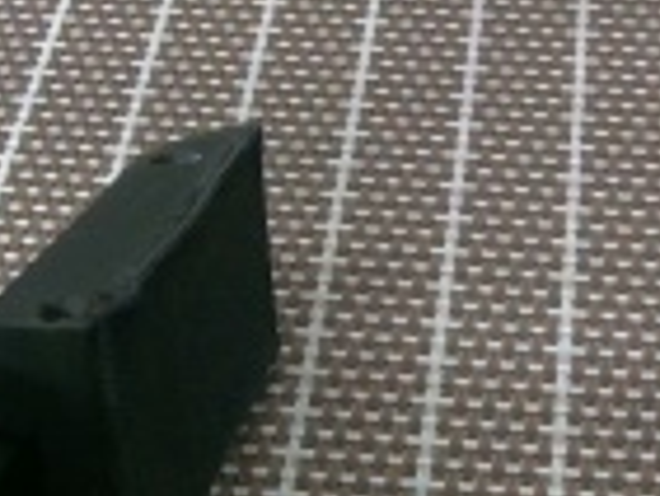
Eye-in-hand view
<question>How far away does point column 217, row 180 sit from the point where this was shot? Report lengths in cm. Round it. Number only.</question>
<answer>8</answer>
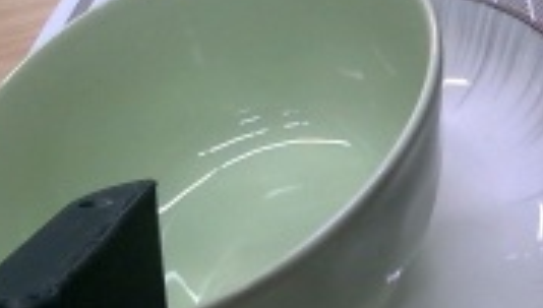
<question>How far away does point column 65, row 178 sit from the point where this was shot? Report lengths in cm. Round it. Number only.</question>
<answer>19</answer>
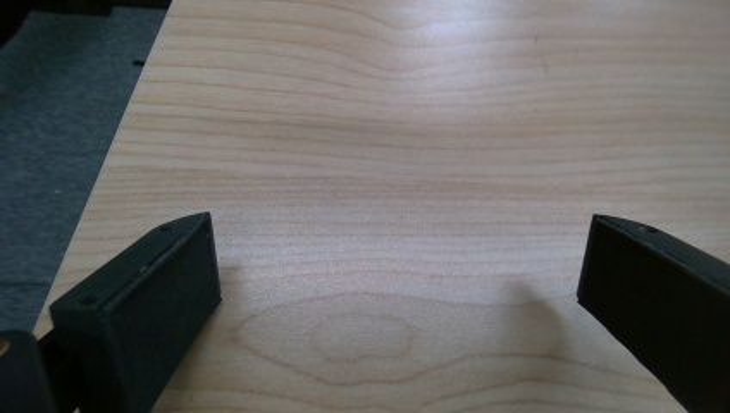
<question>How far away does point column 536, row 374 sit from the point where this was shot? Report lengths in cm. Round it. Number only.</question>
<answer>9</answer>
